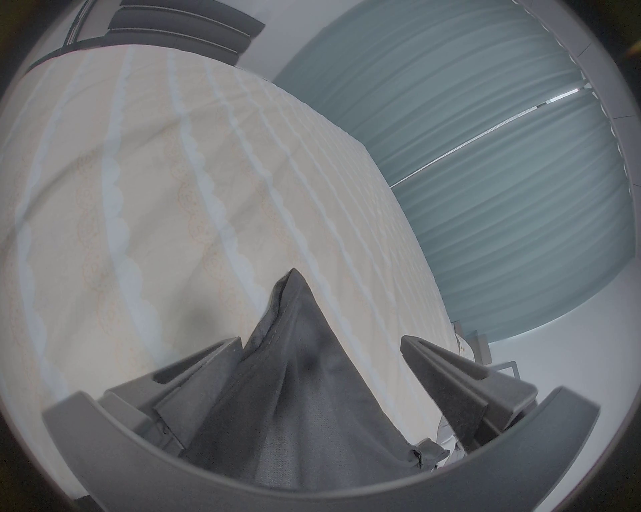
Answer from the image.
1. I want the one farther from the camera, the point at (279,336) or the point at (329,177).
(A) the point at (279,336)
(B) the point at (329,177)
B
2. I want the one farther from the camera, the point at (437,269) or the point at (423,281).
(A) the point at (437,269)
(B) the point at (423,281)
A
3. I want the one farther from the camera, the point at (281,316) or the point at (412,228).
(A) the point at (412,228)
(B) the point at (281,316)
A
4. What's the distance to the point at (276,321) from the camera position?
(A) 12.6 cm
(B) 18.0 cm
A
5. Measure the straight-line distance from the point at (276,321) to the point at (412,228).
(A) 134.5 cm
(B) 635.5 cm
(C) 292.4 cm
A
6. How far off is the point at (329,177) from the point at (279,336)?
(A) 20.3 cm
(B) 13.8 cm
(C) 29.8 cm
C
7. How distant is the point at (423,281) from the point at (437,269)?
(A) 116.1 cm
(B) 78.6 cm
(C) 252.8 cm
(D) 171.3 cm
B
